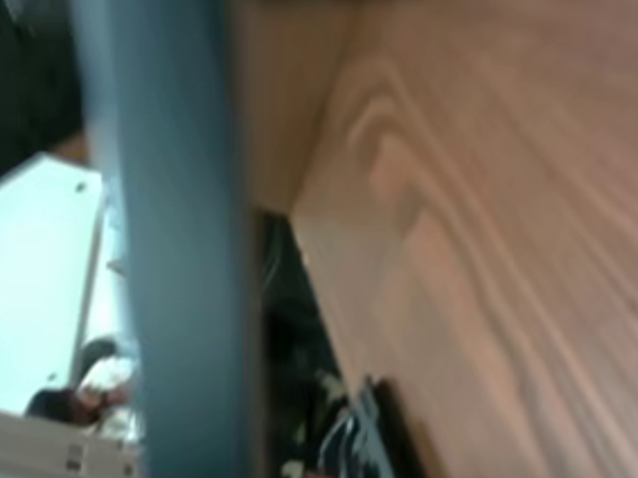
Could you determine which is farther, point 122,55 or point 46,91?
point 46,91

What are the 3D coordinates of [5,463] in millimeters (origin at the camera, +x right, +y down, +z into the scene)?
(-153, 110, 333)

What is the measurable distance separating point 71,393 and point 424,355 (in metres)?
2.047

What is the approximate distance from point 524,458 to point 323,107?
520 millimetres

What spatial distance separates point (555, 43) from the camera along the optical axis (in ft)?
1.421

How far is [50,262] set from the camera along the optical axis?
2.258 metres

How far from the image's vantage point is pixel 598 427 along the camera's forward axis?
33.7cm

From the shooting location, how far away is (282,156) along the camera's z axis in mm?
846

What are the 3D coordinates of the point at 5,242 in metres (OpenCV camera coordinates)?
(-0.987, 0.008, 2.203)

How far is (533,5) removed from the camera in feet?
1.515

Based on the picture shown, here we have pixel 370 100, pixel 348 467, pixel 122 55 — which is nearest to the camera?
pixel 122 55

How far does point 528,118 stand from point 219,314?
1.379 ft

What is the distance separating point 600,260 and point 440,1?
0.983 ft

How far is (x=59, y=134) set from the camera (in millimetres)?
211

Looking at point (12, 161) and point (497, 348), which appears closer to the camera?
point (12, 161)

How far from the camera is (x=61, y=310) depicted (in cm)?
232.9

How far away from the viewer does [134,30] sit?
4.1 cm

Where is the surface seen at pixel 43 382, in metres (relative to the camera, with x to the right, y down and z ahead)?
(-0.953, 0.495, 2.408)

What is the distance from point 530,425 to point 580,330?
5.8cm

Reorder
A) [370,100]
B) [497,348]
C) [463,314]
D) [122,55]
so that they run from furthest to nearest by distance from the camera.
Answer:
[370,100]
[463,314]
[497,348]
[122,55]

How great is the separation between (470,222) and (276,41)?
0.382 meters

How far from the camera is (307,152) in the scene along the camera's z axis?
0.846 metres

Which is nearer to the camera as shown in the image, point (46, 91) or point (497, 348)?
point (46, 91)
